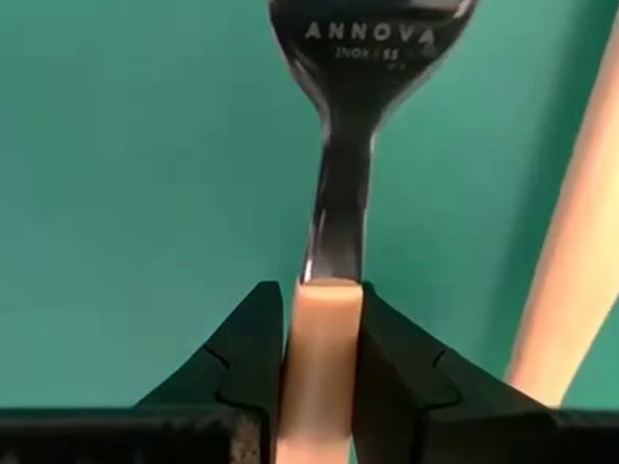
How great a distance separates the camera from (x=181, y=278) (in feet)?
0.37

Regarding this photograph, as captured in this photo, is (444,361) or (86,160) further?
(86,160)

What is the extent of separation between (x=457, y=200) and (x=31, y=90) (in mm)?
90

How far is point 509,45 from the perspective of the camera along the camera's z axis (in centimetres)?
10.0

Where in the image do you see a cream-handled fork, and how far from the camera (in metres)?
(337, 185), 0.089 metres

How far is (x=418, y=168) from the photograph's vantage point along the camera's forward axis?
10.7 centimetres

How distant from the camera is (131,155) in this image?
0.10m

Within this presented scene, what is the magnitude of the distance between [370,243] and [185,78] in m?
0.05

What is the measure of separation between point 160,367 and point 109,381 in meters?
0.01

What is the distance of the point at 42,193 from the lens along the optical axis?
108mm

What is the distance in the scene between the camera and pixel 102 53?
98mm

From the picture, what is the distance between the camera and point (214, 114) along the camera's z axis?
0.10 meters

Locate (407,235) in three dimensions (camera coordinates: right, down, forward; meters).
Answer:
(0.020, 0.001, 0.111)

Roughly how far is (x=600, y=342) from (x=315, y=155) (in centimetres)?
7.1

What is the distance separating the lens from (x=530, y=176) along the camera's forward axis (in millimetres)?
106

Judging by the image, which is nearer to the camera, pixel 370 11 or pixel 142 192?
pixel 370 11

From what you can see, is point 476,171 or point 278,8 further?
point 476,171

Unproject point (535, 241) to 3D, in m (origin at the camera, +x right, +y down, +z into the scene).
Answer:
(0.045, 0.002, 0.110)
